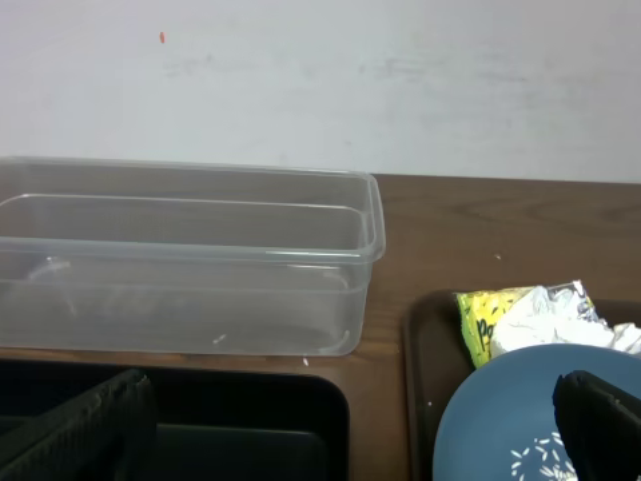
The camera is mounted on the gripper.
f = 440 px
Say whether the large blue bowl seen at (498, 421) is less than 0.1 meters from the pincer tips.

no

